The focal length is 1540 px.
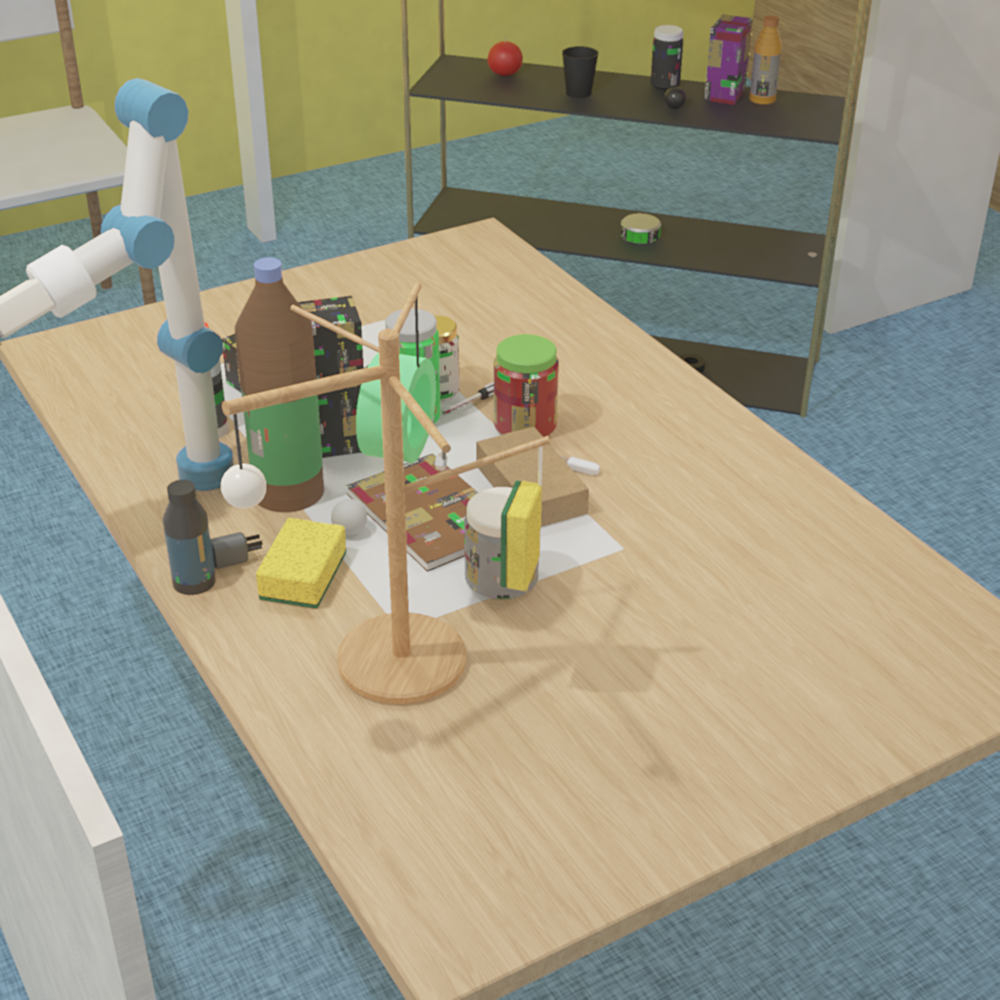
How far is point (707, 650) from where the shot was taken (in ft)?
5.446

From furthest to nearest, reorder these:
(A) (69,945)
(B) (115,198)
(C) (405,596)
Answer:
(B) (115,198) → (C) (405,596) → (A) (69,945)

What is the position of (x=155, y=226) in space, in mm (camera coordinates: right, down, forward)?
(-359, -285, 1605)

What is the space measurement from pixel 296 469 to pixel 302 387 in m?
0.468

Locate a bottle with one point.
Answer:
[272, 366]

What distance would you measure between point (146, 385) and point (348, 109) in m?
2.400

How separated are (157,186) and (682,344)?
2.084 m

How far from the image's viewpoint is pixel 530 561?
59.85 inches

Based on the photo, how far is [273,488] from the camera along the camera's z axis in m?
1.838

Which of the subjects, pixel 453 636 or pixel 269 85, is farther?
pixel 269 85

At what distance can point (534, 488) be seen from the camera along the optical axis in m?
1.509

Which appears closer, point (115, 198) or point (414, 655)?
point (414, 655)

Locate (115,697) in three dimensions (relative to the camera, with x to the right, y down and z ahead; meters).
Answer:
(-0.649, 0.333, 2.598)

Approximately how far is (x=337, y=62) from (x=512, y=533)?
9.919 ft

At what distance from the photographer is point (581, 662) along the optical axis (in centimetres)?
164.3

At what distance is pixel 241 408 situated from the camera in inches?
52.34

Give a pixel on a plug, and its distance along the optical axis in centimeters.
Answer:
(582,465), 192.2 centimeters

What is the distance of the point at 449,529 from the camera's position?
1811 mm

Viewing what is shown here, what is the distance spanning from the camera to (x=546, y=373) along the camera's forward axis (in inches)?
76.01
